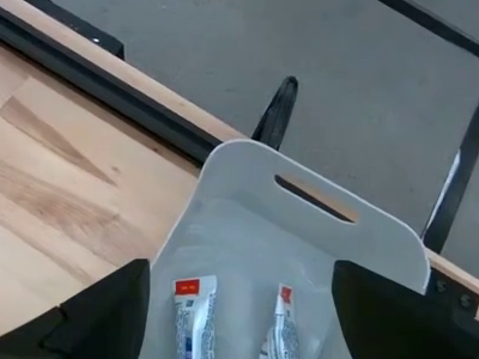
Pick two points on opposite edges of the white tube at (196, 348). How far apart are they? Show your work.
True span ~ 2.3 cm
Opposite edges: (177, 348), (213, 348)
Span in pixels = 213 - 177 = 36 px
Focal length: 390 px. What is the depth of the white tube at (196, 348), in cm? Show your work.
Distance = focal length * true span / span in pixels = 390 * 2.3 / 36 = 24.9 cm
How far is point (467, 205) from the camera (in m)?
1.350
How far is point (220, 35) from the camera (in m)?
1.397
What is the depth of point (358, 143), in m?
1.349
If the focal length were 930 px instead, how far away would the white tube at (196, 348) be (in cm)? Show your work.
Distance = focal length * true span / span in pixels = 930 * 2.3 / 36 = 59.4 cm
